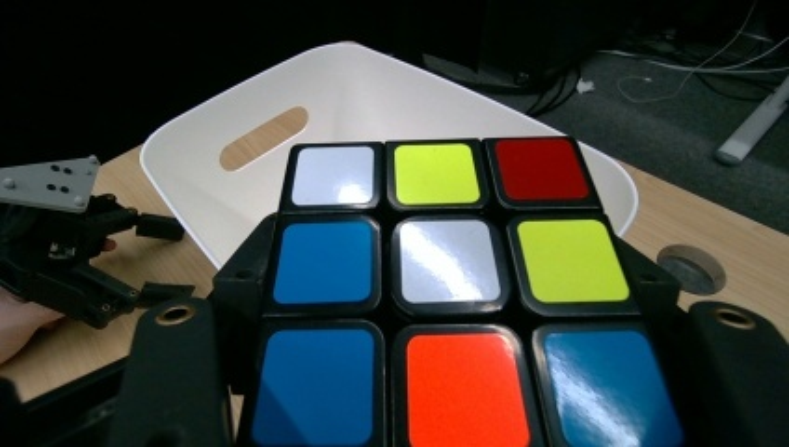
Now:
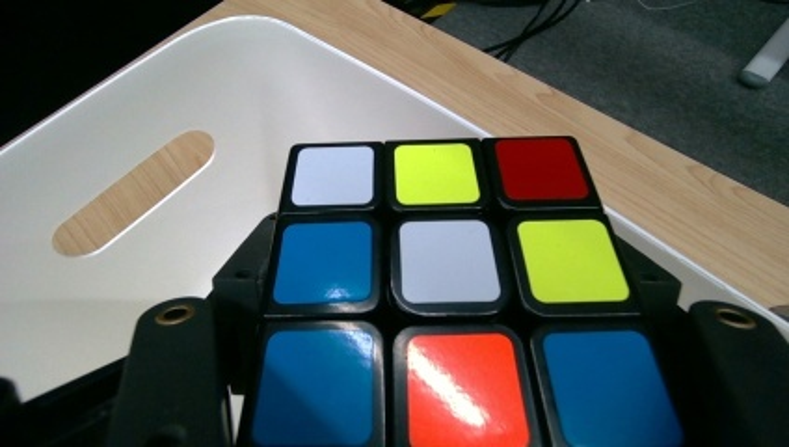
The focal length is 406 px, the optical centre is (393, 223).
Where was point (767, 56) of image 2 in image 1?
[738, 141]
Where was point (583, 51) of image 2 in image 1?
[577, 131]
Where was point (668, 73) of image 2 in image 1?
[653, 151]
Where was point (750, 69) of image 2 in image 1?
[724, 150]
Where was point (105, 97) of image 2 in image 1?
[266, 78]
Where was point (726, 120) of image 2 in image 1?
[706, 190]
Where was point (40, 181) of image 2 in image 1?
[227, 117]
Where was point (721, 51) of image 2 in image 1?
[697, 135]
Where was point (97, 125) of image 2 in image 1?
[259, 92]
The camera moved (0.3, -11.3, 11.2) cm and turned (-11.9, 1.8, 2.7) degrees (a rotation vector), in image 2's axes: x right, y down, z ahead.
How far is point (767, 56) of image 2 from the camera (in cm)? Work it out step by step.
Same point in image 1: (738, 141)
Lens distortion: small
Corrected for the turn = (738, 141) rotated by (11.9, -1.8, -2.7) degrees = (733, 34)
Shift in x = 733 - 767 = -34 px
Pixels from centre = 733 - 393 = 340 px
Depth = (focal length * move right - pixels from centre * move ahead) / shift = (406 * 0.3 - 340 * 11.2) / (-34) = (121.8 - 3808) / (-34) = -3686.2 / (-34) = 108.4 cm
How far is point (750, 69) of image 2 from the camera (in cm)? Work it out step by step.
Same point in image 1: (724, 150)
Lens distortion: small
Corrected for the turn = (724, 150) rotated by (11.9, -1.8, -2.7) degrees = (718, 45)
Shift in x = 718 - 750 = -32 px
Pixels from centre = 718 - 393 = 325 px
Depth = (focal length * move right - pixels from centre * move ahead) / shift = (406 * 0.3 - 325 * 11.2) / (-32) = (121.8 - 3640) / (-32) = -3518.2 / (-32) = 109.9 cm
